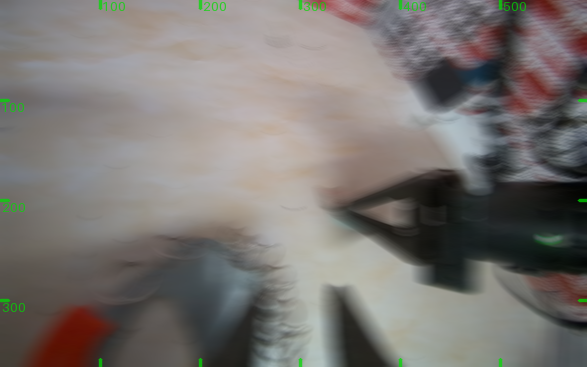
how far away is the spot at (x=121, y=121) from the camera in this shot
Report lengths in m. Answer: 0.156 m
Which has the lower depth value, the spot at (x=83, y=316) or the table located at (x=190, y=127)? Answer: the spot at (x=83, y=316)
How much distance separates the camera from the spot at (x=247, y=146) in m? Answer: 0.203 m
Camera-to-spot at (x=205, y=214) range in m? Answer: 0.158 m
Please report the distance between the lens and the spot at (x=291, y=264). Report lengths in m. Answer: 0.175 m
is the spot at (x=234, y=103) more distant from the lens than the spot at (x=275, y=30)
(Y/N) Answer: N
